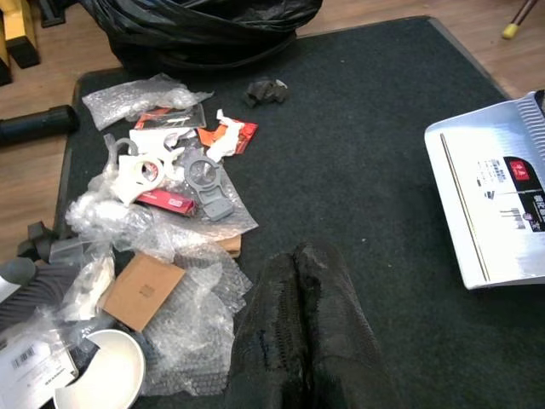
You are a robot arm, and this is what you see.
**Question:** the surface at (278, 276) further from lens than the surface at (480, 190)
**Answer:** no

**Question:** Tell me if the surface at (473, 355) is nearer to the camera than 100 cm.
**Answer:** yes

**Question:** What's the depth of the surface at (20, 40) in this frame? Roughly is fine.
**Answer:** ~86 cm

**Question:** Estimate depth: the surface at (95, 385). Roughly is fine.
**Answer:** ~45 cm

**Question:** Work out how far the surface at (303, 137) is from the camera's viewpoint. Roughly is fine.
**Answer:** ~69 cm

